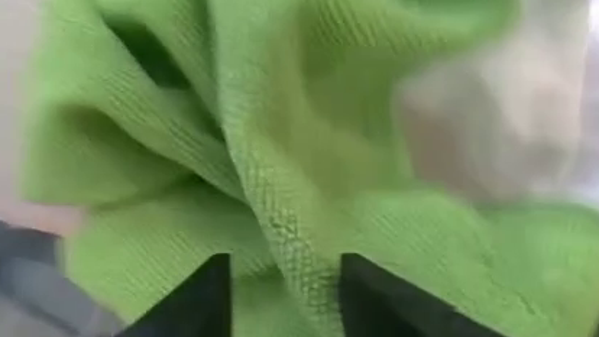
Quick one: point x=7, y=145 or point x=151, y=334, which is farther out from the camera? Point x=7, y=145.
Quick one: point x=9, y=91 or point x=298, y=249, which is farther out from the camera? Point x=9, y=91.
Quick one: point x=366, y=294 or point x=311, y=25, which is farther out from the camera? Point x=311, y=25.
How far away does point x=378, y=285 sit from the point where this was shot? No need to be exact. Approximately 88 mm.
What is the Euclidean distance between point x=9, y=91 and point x=151, y=334? No need to be exact. Approximately 217 mm.
